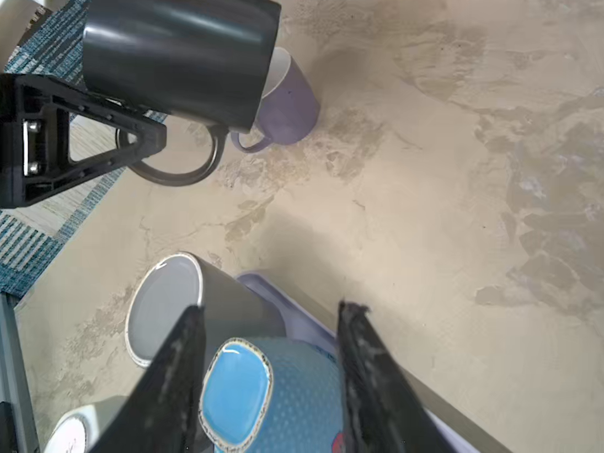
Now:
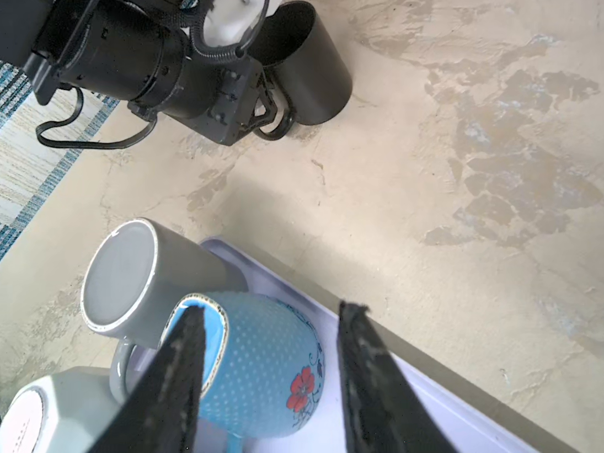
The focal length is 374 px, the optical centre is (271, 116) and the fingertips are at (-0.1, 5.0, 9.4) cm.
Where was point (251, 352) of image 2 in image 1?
[295, 406]
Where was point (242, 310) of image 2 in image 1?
[285, 360]
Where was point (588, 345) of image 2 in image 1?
out of view
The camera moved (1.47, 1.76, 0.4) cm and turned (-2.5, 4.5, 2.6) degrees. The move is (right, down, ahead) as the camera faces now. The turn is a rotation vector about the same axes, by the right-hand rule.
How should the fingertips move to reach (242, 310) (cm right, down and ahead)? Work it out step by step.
Same point in image 1: (285, 360)
Lens distortion: small, but non-square pixels can throw off triangulation
Estimated depth ≈ 23.1 cm
Right of the camera ≈ -1.8 cm
Down from the camera ≈ 11.2 cm
Offset = (right, down, depth) − fingertips = (-1.8, 11.2, 23.1) − (-0.1, 5.0, 9.4) = (-1.7, 6.2, 13.7) cm
Is that point where the fingertips would close? no
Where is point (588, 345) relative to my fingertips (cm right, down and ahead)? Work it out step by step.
Same point in image 1: out of view, so can't triangulate
Estimated depth ≈ 21.3 cm
Right of the camera ≈ 18.2 cm
Down from the camera ≈ 12.3 cm
Offset = (right, down, depth) − fingertips = (18.2, 12.3, 21.3) − (-0.1, 5.0, 9.4) = (18.3, 7.3, 11.9) cm
Is that point where the fingertips would close? no
